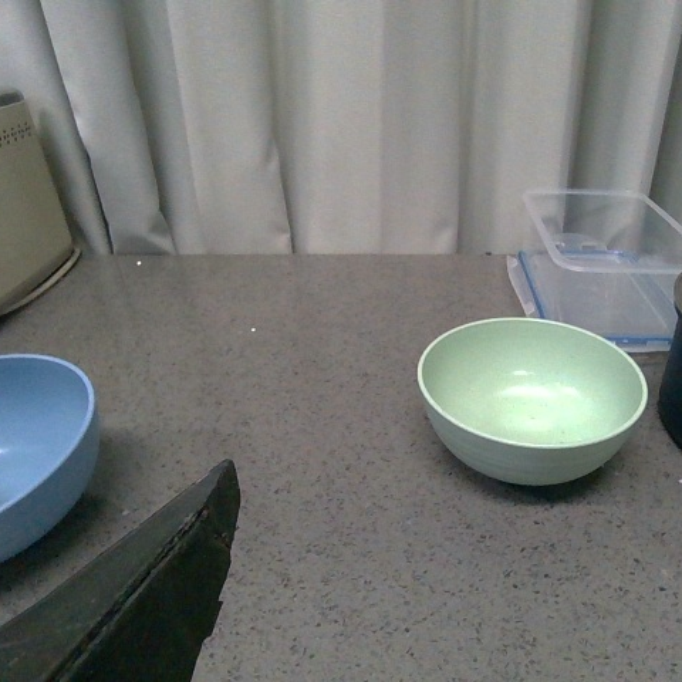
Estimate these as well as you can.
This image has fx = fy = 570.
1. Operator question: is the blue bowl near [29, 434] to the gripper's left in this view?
Yes.
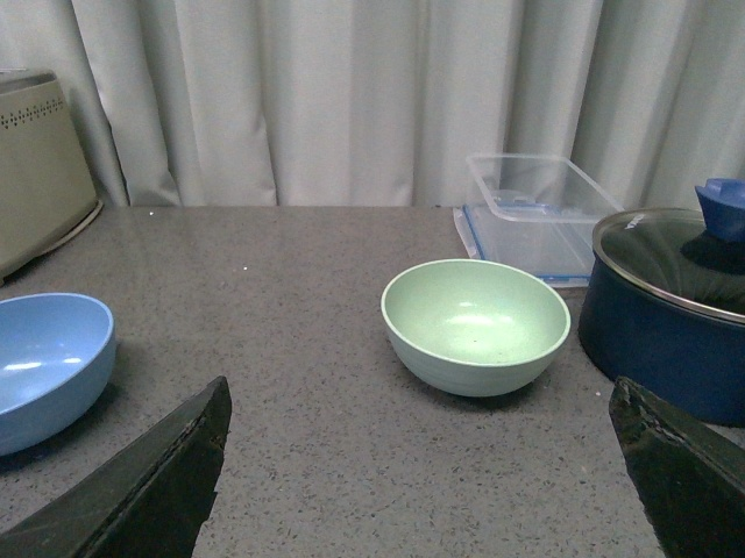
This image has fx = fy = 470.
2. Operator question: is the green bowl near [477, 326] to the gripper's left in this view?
No.
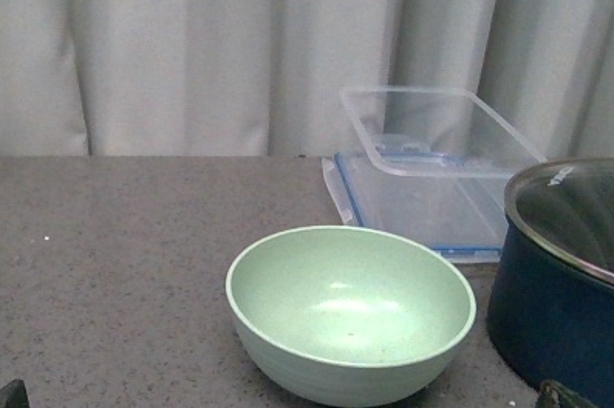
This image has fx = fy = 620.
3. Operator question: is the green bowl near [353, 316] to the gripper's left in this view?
No.
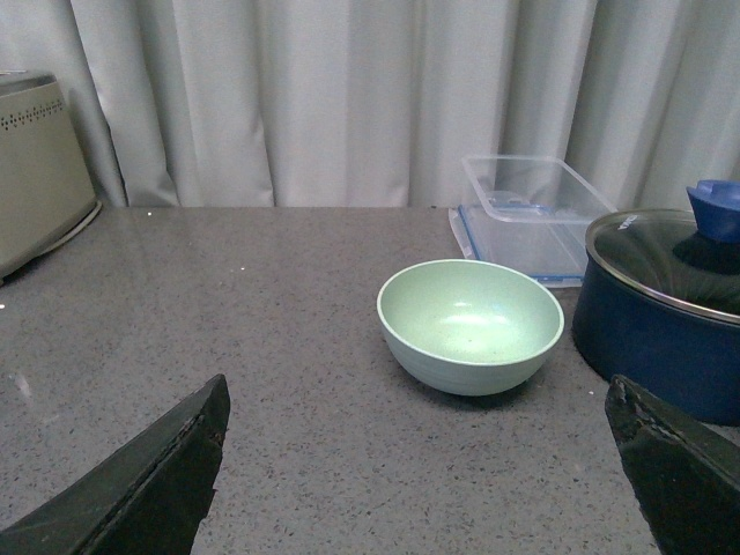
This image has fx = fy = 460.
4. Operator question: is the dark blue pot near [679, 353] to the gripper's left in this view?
No.
